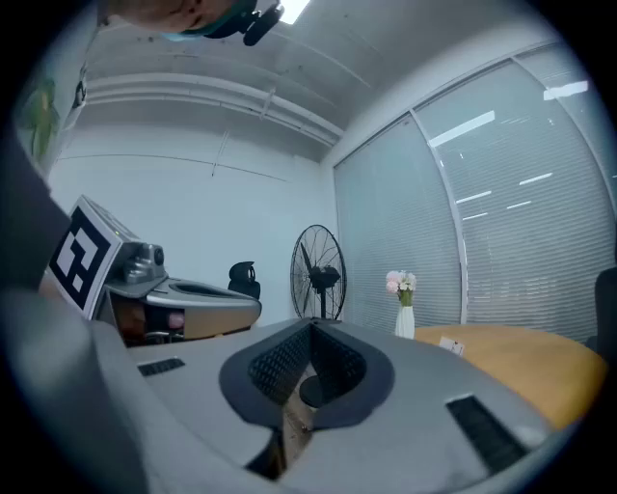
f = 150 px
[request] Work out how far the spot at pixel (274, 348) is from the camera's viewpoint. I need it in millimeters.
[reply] 60 millimeters
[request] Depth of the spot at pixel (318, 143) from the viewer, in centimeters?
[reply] 211.8 centimeters
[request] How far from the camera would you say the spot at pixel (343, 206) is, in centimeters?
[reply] 158.3 centimeters
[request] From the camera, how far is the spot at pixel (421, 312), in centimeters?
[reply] 79.2 centimeters
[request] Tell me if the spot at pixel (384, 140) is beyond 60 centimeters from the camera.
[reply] Yep
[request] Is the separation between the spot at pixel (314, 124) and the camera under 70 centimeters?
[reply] Nope
